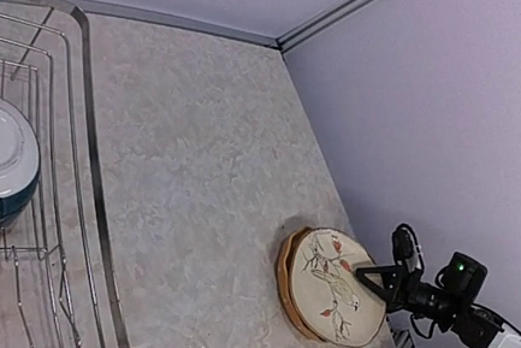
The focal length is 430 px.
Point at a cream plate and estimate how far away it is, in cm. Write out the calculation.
Position in the image: (337, 307)
Edge pixels: (318, 229), (350, 346)
Apparent size = √((350 − 318)² + (346 − 229)²) = 121 px
Actual size ≈ 19.5 cm
Distance = focal length × actual size / apparent size = 430 × 19.5 / 121 = 69.3 cm
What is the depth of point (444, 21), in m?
0.789
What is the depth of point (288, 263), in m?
0.620
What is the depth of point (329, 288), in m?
0.652
